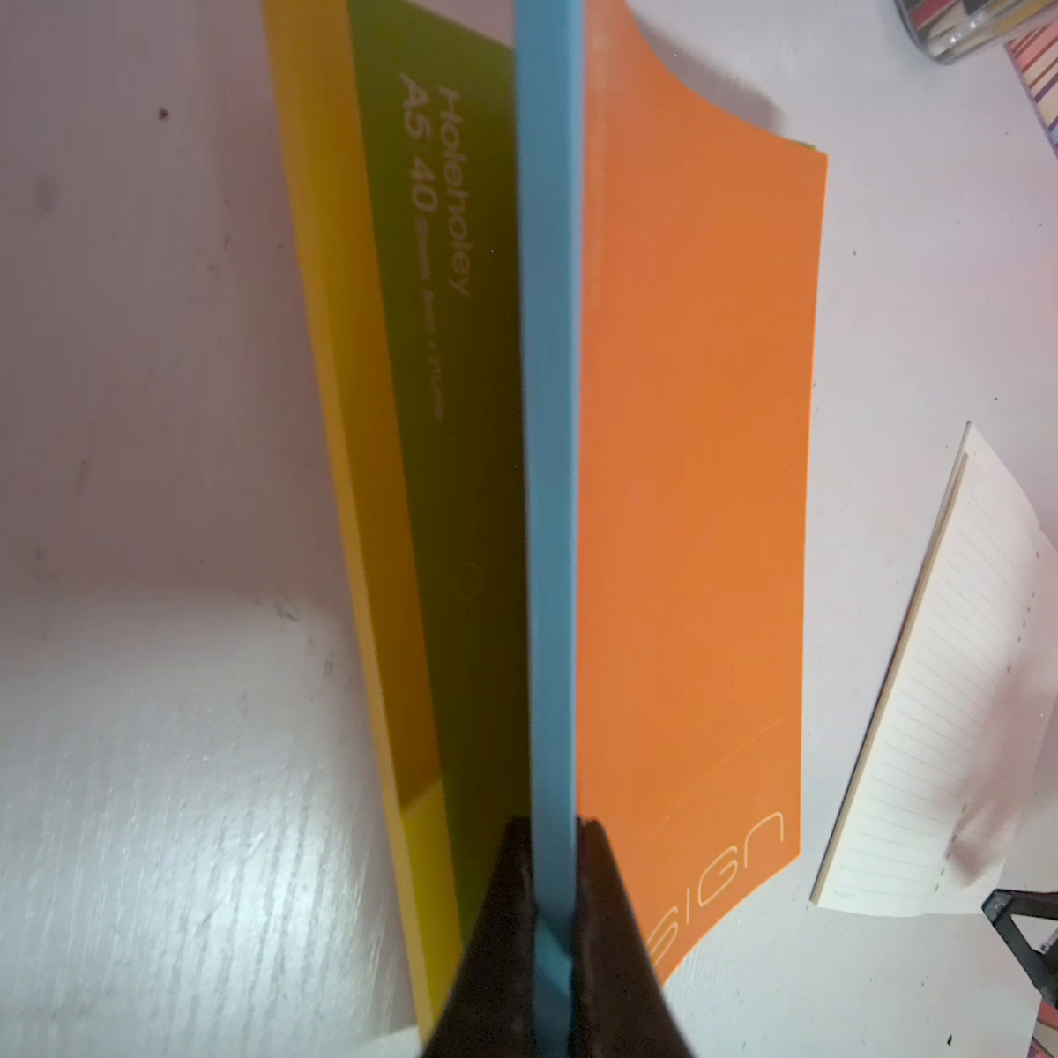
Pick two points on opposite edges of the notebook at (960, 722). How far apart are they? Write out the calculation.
Physical span: about 23.9 cm
Opposite edges: (897, 915), (1032, 508)
Apparent span = sqrt((1032 - 897)^2 + (915 - 508)^2) = 429 px
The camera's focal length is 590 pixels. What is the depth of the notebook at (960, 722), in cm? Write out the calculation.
Depth = focal length * physical span / apparent span = 590 * 23.9 / 429 = 32.9 cm
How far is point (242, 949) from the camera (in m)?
0.117
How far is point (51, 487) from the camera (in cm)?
8.9
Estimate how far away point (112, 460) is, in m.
0.093
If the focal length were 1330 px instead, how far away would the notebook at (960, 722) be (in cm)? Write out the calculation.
Depth = focal length * physical span / apparent span = 1330 * 23.9 / 429 = 74.1 cm
